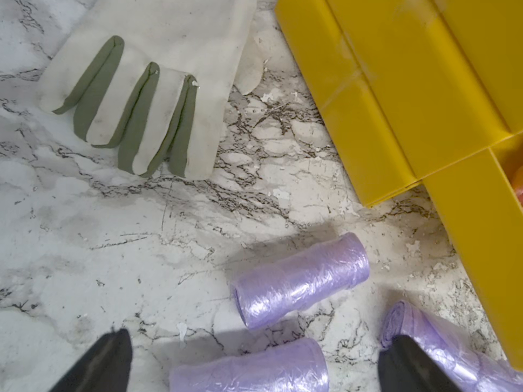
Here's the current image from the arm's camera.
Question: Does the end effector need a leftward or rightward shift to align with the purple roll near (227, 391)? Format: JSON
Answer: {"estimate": "left"}

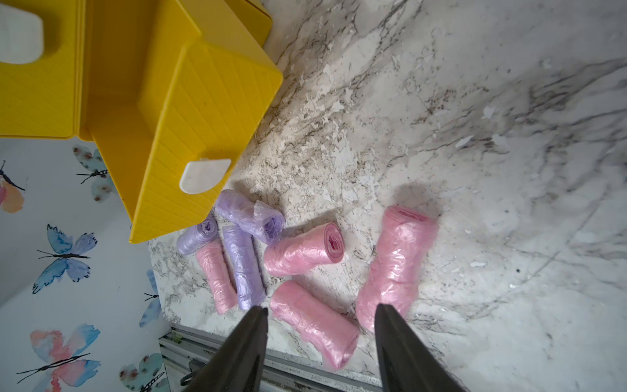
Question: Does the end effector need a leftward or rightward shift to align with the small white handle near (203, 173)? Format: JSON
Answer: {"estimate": "left"}

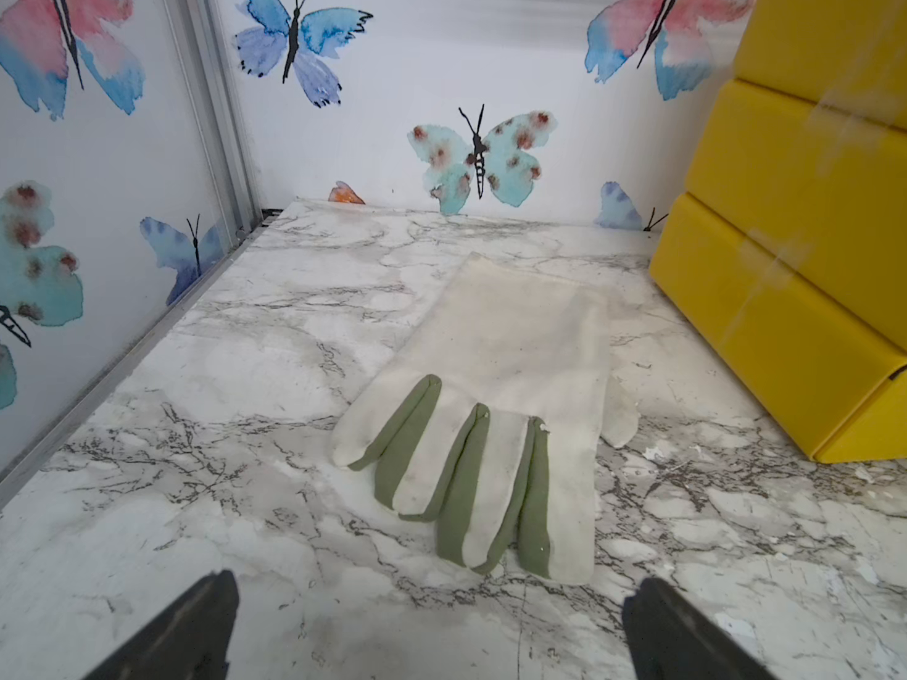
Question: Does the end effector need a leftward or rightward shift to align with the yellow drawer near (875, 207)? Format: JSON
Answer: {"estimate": "right"}

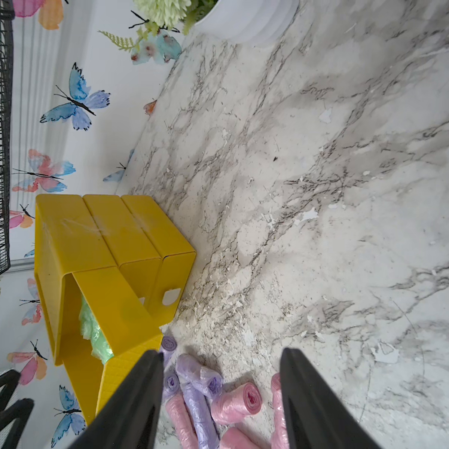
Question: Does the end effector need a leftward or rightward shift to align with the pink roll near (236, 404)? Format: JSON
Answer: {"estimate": "right"}

